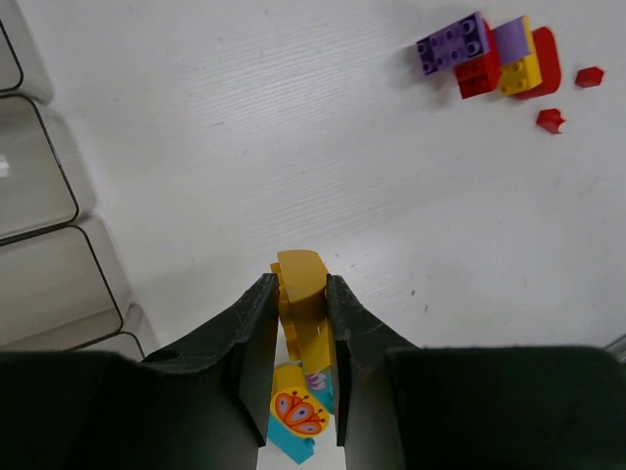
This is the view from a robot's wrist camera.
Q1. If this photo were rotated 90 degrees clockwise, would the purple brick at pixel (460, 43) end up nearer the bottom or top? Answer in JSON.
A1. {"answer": "bottom"}

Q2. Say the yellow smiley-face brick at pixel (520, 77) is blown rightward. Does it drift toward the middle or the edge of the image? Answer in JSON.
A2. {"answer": "the edge"}

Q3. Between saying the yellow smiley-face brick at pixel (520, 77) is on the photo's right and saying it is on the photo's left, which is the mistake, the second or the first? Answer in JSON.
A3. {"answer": "the second"}

